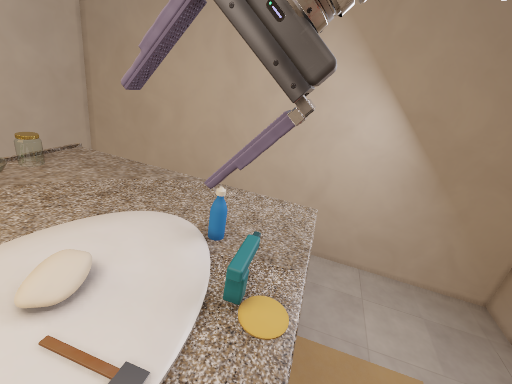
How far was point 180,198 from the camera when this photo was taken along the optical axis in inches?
51.88

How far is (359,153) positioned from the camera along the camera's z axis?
2116 millimetres

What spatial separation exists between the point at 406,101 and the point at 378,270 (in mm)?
1451

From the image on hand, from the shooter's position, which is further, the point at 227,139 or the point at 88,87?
the point at 88,87

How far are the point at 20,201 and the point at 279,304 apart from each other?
3.597ft

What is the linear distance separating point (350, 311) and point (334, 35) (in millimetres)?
2004

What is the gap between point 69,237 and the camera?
2.886 ft

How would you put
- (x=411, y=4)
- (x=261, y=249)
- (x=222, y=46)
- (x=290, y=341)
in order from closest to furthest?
(x=290, y=341) → (x=261, y=249) → (x=411, y=4) → (x=222, y=46)

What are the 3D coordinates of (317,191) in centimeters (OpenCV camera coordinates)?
(53.7, -0.4, 231.8)

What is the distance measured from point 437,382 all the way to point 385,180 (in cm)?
133.9

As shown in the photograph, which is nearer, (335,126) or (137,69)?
(137,69)

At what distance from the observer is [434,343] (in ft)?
5.958

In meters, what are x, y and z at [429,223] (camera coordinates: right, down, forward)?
(1.403, 0.255, 2.148)

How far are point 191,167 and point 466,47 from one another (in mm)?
2281

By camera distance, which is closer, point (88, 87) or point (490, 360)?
point (490, 360)

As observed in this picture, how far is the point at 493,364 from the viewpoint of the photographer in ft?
5.699

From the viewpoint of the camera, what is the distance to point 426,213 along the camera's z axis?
2.128 metres

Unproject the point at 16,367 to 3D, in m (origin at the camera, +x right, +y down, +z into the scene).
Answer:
(-0.460, 0.337, 0.510)

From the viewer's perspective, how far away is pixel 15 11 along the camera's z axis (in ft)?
6.312

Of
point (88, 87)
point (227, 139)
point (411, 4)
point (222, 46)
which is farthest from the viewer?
point (88, 87)

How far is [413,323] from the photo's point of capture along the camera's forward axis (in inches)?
76.85

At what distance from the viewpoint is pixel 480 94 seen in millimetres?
1778

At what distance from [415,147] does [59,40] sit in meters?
3.038
